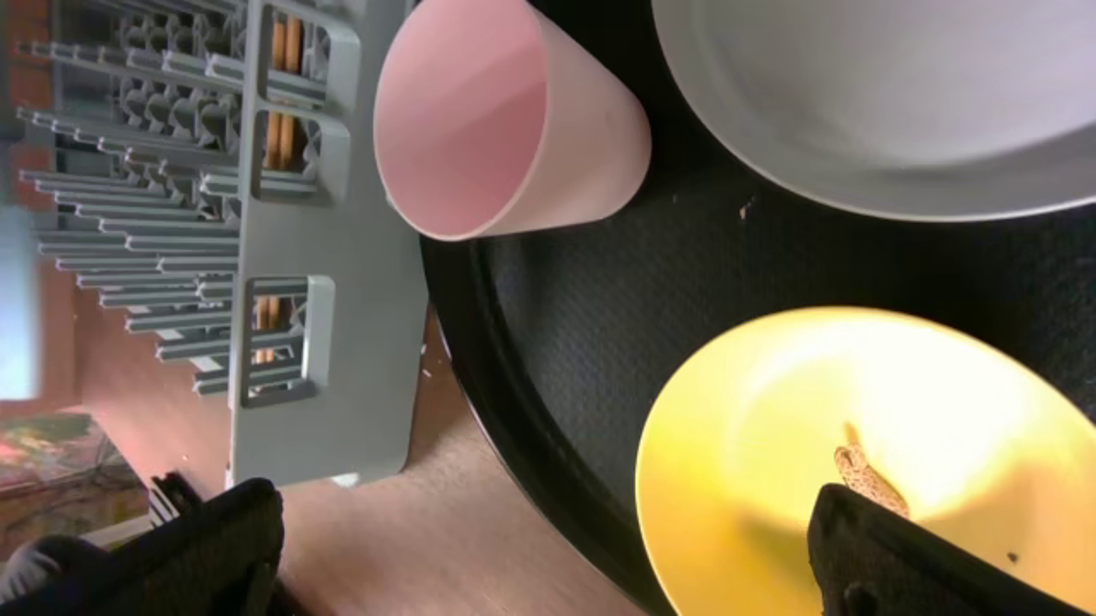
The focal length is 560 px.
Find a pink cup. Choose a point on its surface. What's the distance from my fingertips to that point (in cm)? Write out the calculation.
Where the fingertips would meet: pixel (541, 510), depth ≈ 9.5 cm
Pink cup: pixel (511, 130), depth ≈ 21.3 cm
Ahead = object depth - fingertip depth = 21.3 - 9.5 = 11.8 cm
Right of the fingertips ≈ -1.2 cm
Down from the fingertips ≈ -10.2 cm
Straight-line distance = √(ahead² + right² + down²) = √(11.8² + (-1.2)² + (-10.2)²) = 15.6 cm
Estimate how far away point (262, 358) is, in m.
0.264
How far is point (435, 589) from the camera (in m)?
0.332
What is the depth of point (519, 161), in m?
0.217
